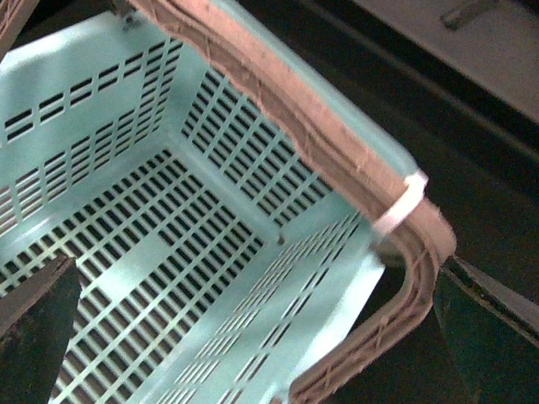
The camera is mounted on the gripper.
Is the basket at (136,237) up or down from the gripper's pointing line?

Down

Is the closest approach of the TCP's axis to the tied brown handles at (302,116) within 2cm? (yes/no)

No

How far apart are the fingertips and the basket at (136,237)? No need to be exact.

39cm

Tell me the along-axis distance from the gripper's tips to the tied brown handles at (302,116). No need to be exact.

11cm

